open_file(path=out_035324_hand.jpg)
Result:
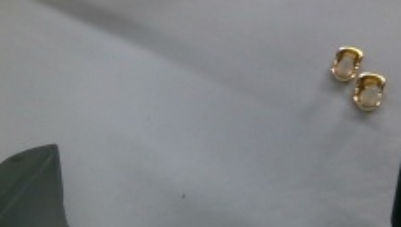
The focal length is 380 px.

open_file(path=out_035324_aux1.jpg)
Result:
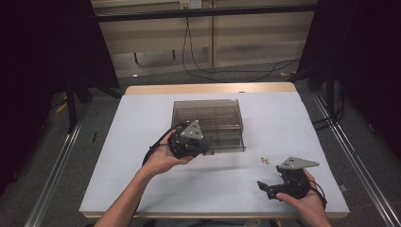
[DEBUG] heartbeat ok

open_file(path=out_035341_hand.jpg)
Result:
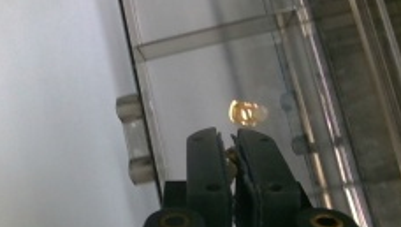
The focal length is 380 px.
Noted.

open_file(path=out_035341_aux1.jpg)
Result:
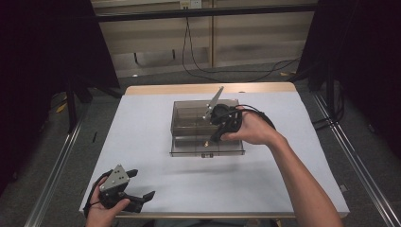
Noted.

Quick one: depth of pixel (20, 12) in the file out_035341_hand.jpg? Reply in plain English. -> It's about 24.8 cm away.
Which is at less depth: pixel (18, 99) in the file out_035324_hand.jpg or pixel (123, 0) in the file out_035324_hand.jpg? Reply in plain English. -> Pixel (18, 99) in the file out_035324_hand.jpg is closer to the camera.
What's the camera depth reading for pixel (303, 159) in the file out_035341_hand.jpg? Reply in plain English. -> It's 22.5 cm away.
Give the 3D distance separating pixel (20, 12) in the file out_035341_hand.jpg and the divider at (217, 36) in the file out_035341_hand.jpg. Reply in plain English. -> Around 12.8 cm.
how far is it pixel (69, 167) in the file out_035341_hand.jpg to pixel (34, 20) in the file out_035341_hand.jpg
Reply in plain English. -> ~9.9 cm
